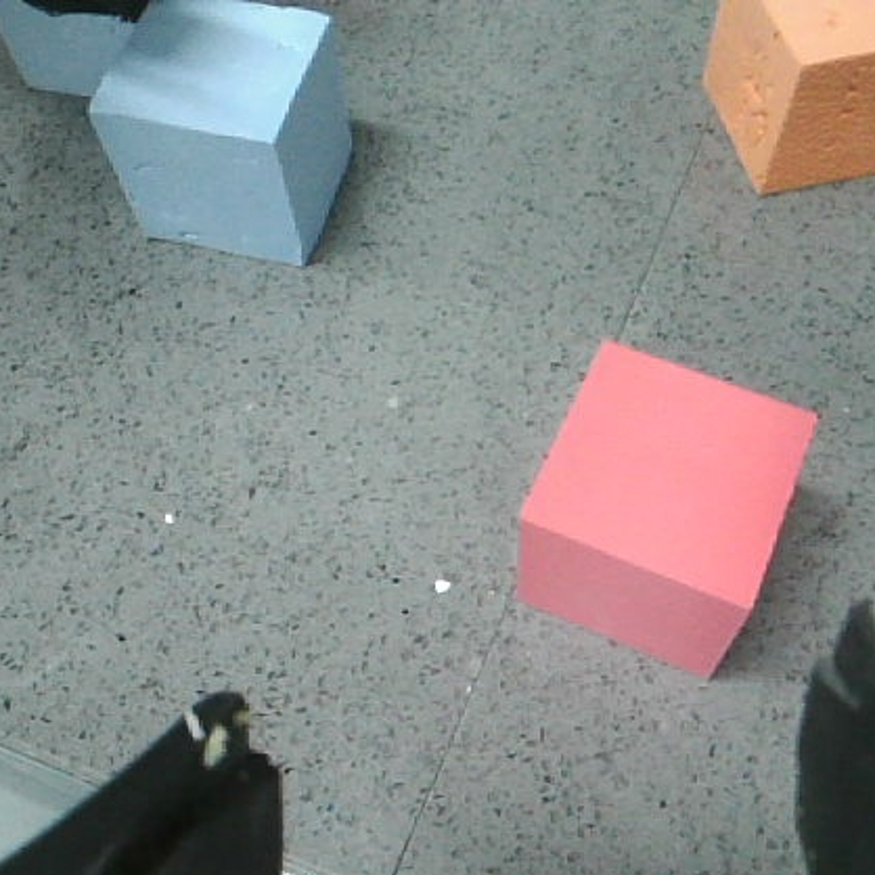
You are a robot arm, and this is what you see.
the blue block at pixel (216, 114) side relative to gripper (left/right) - Left.
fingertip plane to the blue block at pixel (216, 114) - 244 millimeters.
